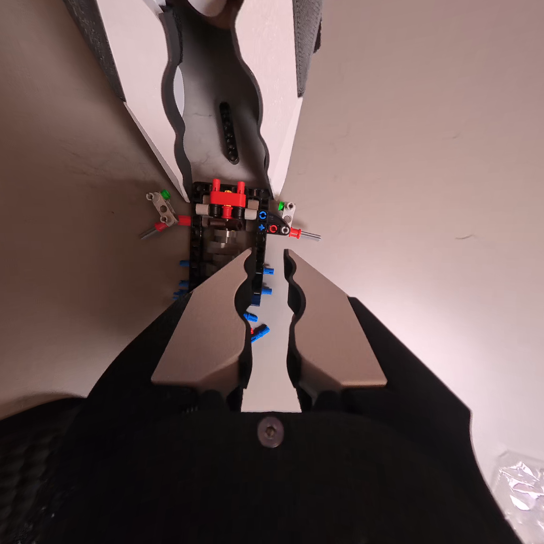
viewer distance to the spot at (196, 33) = 6.2 in
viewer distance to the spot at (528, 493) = 8.3 in
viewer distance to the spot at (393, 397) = 2.4 in
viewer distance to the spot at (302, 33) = 3.8 in
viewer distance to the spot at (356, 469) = 1.7 in
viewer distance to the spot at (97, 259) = 7.0 in
